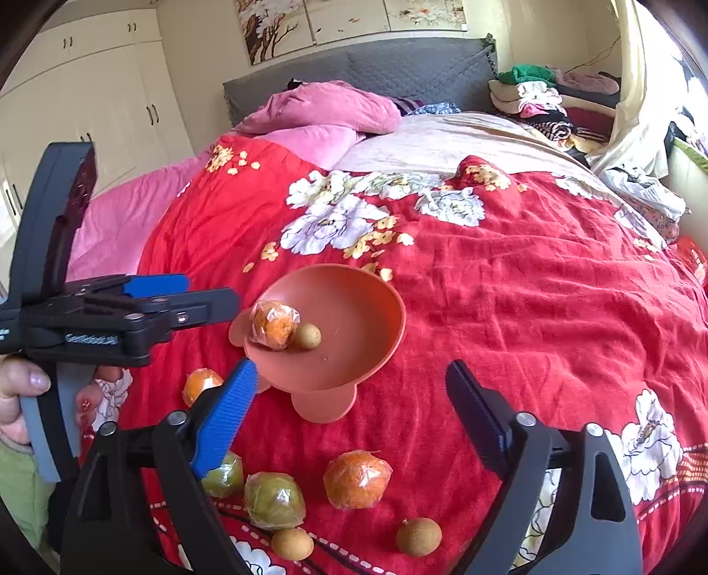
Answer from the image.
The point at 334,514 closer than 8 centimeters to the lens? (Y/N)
N

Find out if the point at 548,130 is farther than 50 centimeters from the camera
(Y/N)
Y

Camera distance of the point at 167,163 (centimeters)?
~202.0 centimeters

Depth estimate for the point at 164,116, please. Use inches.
~69.8 inches

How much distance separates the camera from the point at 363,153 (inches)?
~29.0 inches

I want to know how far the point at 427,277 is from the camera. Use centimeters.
~26.1 centimeters

